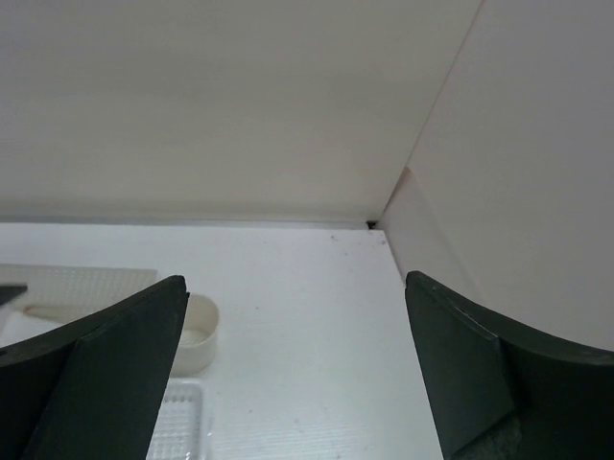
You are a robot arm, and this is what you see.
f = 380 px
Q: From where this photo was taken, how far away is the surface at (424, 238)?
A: Approximately 63.8cm.
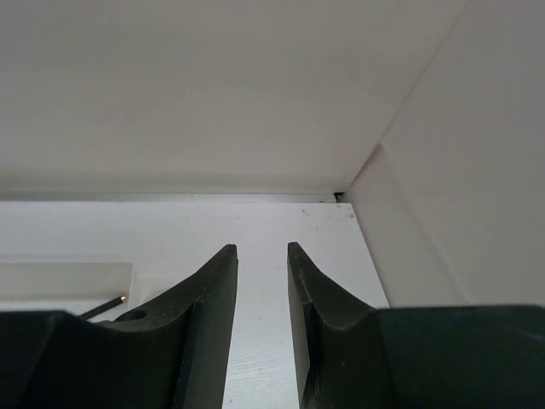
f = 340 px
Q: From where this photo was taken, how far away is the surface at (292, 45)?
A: Approximately 42.7cm.
